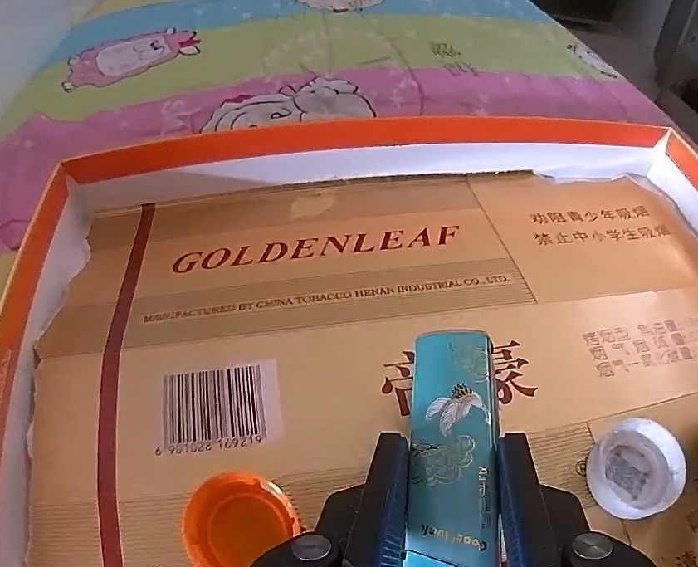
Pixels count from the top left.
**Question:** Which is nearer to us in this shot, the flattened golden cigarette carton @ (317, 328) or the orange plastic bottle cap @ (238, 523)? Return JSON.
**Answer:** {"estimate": "orange plastic bottle cap"}

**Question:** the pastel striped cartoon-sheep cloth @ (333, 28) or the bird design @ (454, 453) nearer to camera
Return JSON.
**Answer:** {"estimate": "bird design"}

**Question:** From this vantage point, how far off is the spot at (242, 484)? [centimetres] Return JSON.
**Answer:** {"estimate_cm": 12.3}

